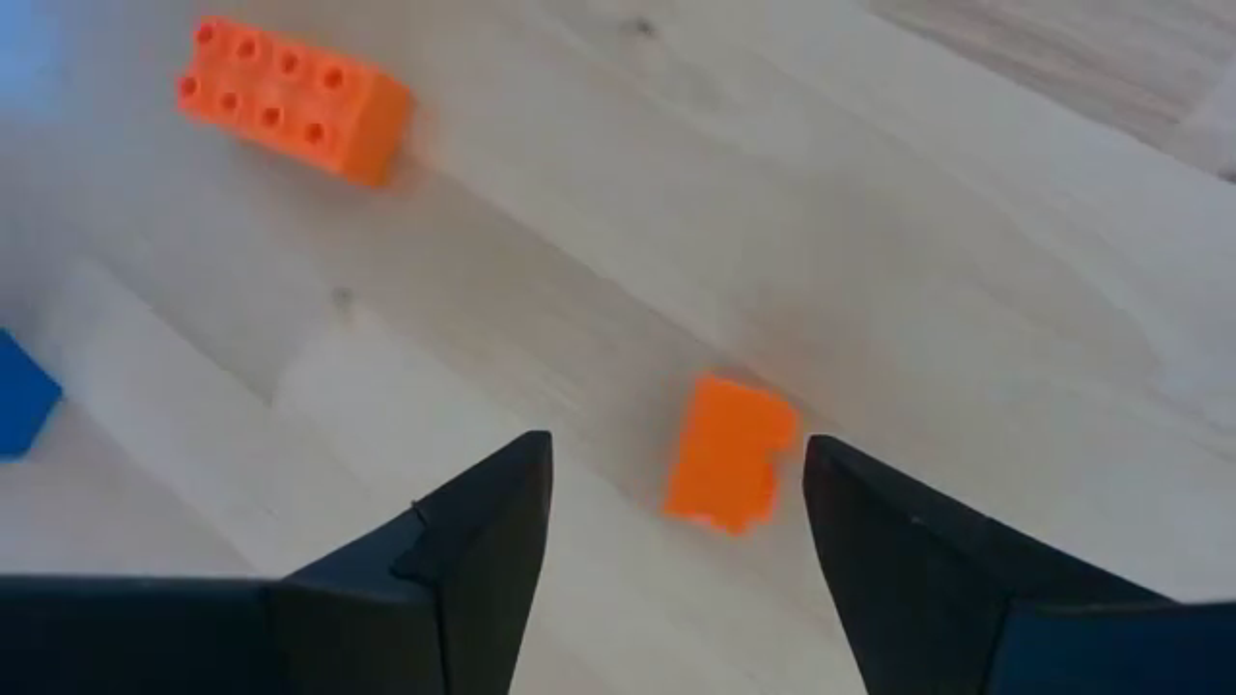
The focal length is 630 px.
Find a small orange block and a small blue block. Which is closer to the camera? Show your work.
Small orange block: pixel (740, 425), depth: about 15.3 cm
Small blue block: pixel (28, 387), depth: about 22.2 cm
Depths: 15.3 < 22.2
Closer: small orange block
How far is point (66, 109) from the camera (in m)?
0.234
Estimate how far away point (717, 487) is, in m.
0.154
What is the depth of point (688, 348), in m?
0.170
